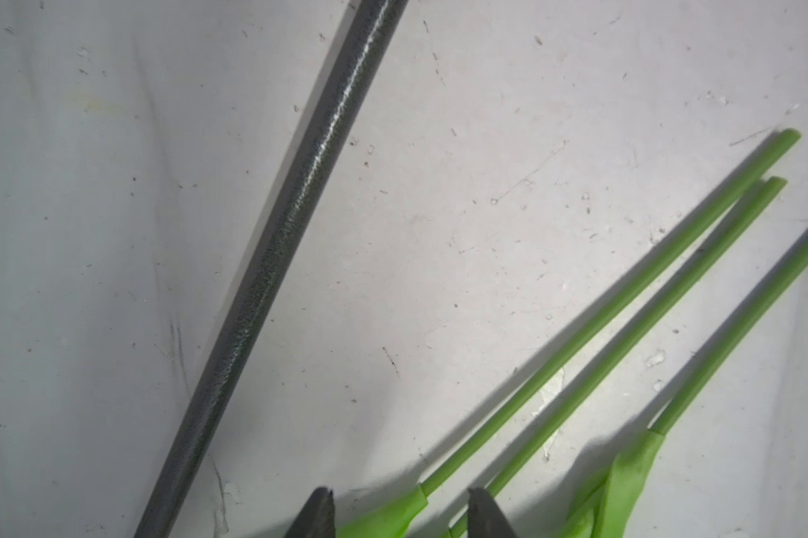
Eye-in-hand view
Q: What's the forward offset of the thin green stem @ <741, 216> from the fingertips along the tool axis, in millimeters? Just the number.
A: 62
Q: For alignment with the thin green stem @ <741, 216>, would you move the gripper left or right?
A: right
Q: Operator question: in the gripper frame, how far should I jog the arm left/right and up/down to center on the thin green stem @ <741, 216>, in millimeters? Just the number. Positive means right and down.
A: (115, -56)
